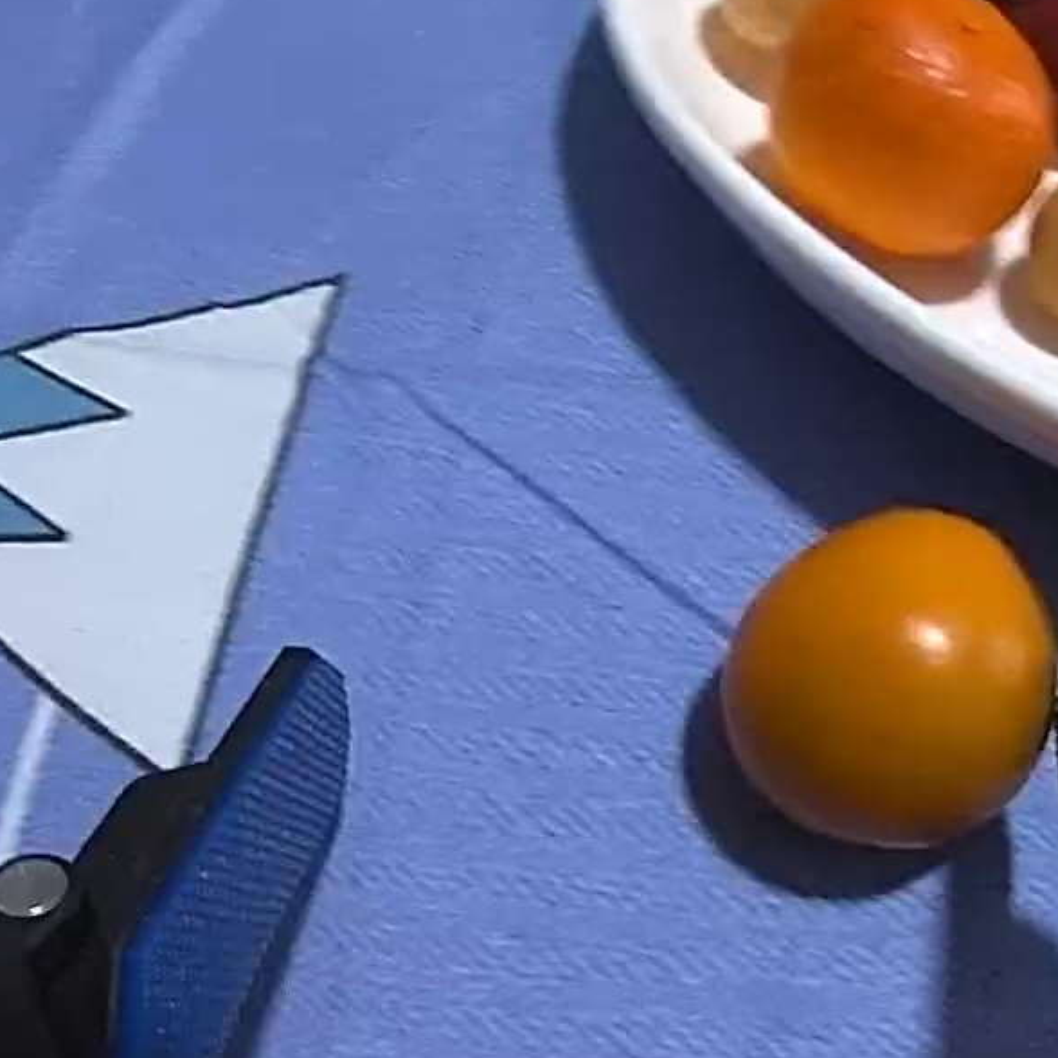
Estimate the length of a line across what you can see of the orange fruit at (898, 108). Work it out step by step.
Real size ≈ 4.4 cm
Endpoints: (788, 41), (1032, 191)
Size in the image = √((1032 - 788)² + (191 - 41)²) = 286 px
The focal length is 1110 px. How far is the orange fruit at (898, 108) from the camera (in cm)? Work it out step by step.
Distance = focal length × real size / size in the image = 1110 × 4.4 / 286 = 17.1 cm
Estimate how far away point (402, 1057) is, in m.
0.106
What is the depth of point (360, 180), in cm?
20.3
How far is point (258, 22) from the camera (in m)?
0.238
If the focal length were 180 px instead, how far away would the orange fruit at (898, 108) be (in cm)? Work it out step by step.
Distance = focal length × real size / size in the image = 180 × 4.4 / 286 = 2.8 cm
